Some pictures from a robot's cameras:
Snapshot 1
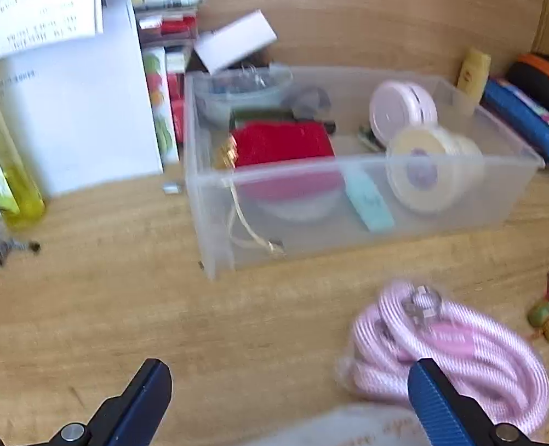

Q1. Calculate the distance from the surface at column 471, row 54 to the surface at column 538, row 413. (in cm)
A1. 43.4 cm

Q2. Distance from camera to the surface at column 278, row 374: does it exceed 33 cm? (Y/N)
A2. N

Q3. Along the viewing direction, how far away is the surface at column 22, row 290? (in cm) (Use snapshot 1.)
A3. 19.6 cm

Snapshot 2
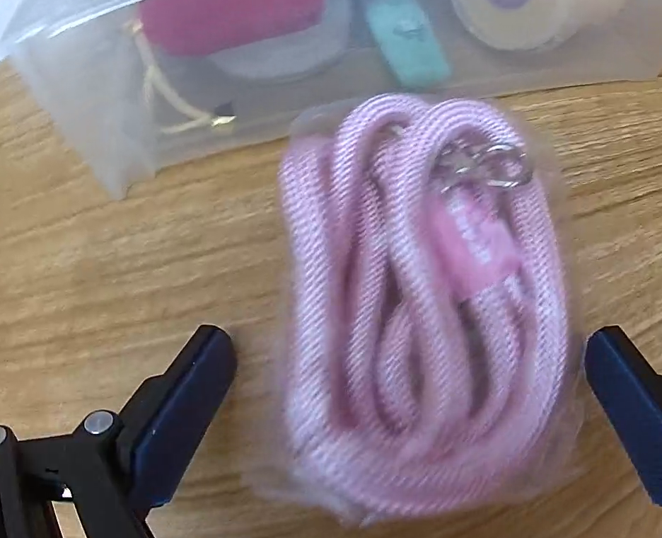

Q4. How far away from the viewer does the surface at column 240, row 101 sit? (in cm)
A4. 12.7 cm

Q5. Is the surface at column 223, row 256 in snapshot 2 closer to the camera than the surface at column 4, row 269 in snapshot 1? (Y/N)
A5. Y

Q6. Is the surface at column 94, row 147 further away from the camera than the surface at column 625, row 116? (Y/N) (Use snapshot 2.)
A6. N

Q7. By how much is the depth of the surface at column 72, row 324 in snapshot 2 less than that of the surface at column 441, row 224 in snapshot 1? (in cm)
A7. 9.9 cm

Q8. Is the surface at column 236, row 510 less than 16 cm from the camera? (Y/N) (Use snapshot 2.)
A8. Y

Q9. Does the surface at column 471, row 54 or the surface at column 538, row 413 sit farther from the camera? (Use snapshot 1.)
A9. the surface at column 471, row 54

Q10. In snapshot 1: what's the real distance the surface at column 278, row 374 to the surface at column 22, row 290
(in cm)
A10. 19.6 cm

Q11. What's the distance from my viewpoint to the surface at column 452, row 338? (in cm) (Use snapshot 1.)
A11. 15.1 cm

